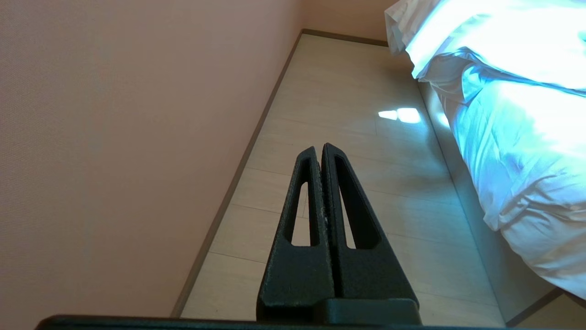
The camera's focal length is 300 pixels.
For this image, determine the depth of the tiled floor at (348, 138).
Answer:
144.6 centimetres
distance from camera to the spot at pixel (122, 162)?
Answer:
45.0 centimetres
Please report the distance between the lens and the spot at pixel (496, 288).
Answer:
90.0 centimetres
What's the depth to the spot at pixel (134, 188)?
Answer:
49.4 centimetres
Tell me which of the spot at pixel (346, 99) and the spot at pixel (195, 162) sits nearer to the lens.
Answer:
The spot at pixel (195, 162)
